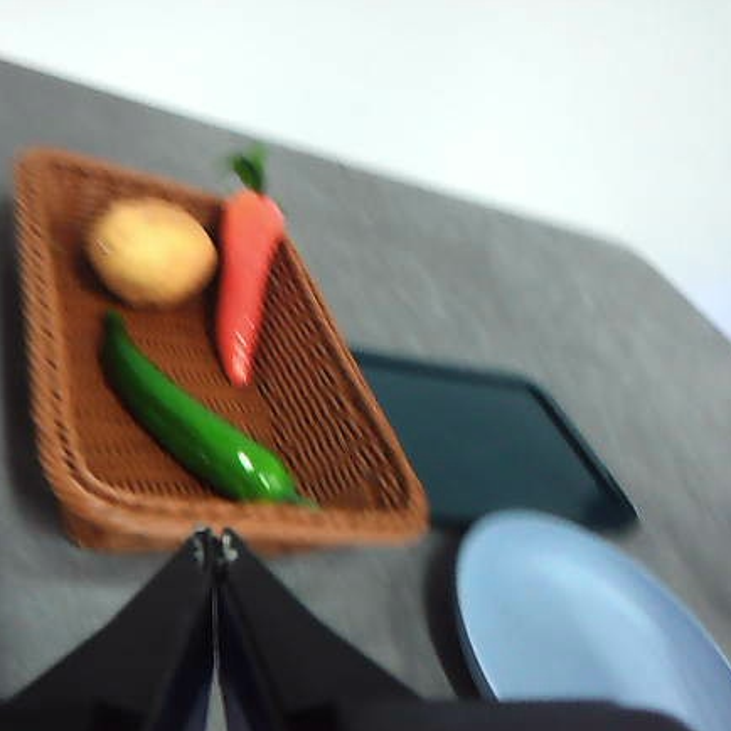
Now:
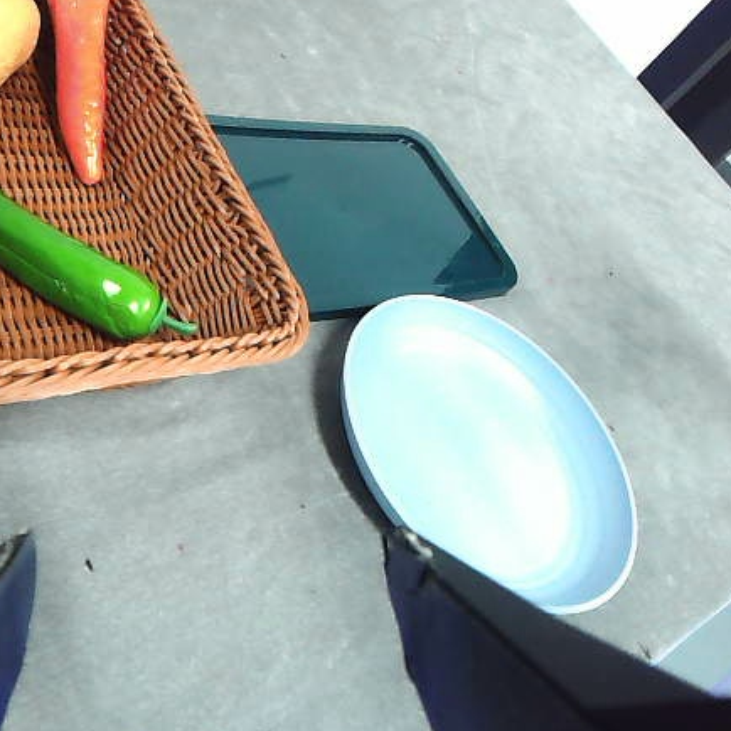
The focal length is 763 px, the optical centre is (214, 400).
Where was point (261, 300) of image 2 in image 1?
[382, 491]
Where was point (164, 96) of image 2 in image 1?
[307, 318]
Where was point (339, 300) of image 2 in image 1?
[453, 508]
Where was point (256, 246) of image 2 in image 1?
[380, 444]
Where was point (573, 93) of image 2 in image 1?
[693, 369]
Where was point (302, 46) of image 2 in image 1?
[429, 305]
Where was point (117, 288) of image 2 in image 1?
[251, 464]
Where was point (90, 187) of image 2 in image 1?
[236, 389]
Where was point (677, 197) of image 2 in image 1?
out of view
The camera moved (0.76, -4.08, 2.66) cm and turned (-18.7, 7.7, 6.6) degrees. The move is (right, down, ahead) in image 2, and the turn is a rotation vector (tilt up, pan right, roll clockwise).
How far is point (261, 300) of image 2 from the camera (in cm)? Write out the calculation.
Match in image 1: (382, 491)
Lens distortion: small
Without the rotation = (382, 491) rotated by (18.7, -7.7, -6.6) degrees = (273, 226)
Parallax in y = 226 - 300 = -74 px
Pixels from centre = 226 - 400 = -174 px
Depth = (focal length * move down - pixels from centre * move ahead) / parallax = (763 * (-4.08) - (-174) * 2.66) / (-74) = (-3113.04 - (-462.84)) / (-74) = -2650.2 / (-74) = 35.8 cm
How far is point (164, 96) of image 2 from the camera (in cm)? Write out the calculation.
Match in image 1: (307, 318)
Lens distortion: small
Without the rotation = (307, 318) rotated by (18.7, -7.7, -6.6) degrees = (181, 43)
Parallax in y = 43 - 96 = -53 px
Pixels from centre = 43 - 400 = -357 px
Depth = (focal length * move down - pixels from centre * move ahead) / parallax = (763 * (-4.08) - (-357) * 2.66) / (-53) = (-3113.04 - (-949.62)) / (-53) = -2163.42 / (-53) = 40.8 cm
